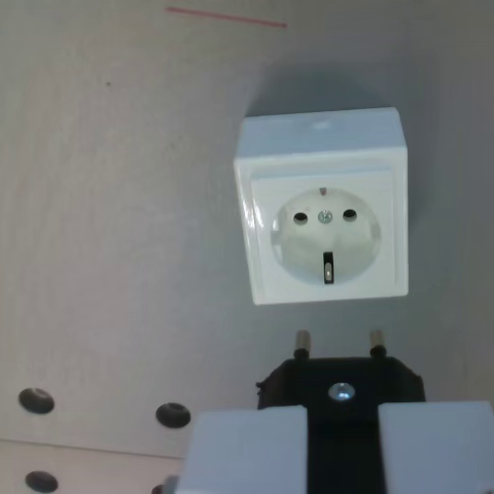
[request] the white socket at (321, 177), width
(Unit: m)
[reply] That'd be about 0.059 m.
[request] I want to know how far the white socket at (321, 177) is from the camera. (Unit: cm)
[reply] Its depth is about 21.5 cm.
